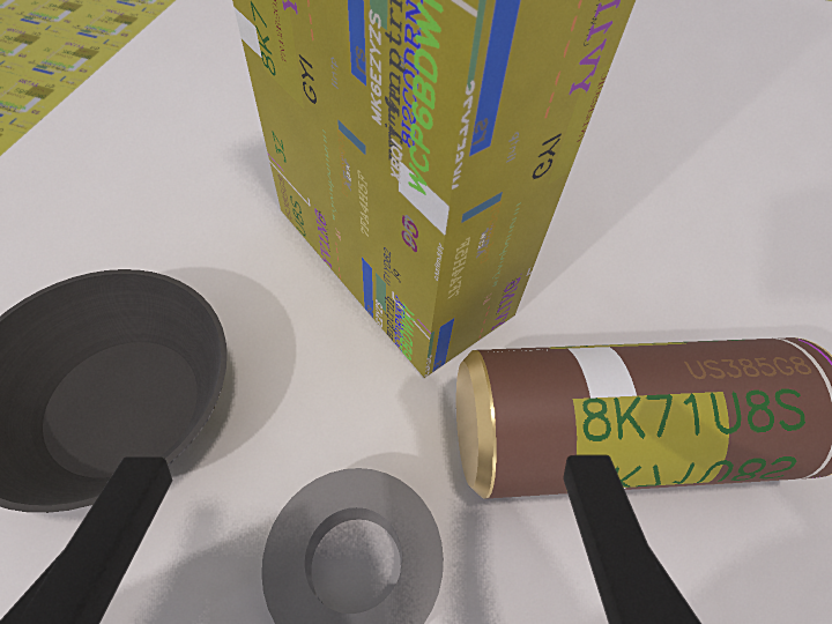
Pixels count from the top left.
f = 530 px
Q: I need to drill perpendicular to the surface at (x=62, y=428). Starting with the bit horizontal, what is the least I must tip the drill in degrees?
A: 90
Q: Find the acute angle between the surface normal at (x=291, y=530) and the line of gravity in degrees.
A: 0
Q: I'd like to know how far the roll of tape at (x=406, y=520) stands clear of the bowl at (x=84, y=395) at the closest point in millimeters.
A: 39
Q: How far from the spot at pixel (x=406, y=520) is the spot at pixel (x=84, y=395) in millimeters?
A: 141
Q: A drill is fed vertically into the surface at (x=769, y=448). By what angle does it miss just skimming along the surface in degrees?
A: 39
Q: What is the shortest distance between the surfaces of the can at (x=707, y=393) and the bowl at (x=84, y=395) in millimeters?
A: 87
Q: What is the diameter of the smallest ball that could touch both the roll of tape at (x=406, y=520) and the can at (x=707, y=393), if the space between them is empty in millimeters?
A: 17
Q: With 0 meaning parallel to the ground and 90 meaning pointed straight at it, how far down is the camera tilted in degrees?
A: 57
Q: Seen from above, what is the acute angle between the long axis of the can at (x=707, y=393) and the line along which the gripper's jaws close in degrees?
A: 4
